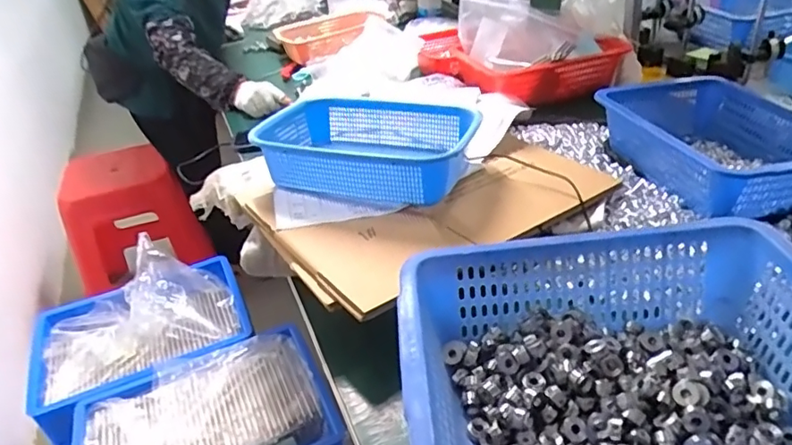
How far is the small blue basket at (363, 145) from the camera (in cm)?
78.7
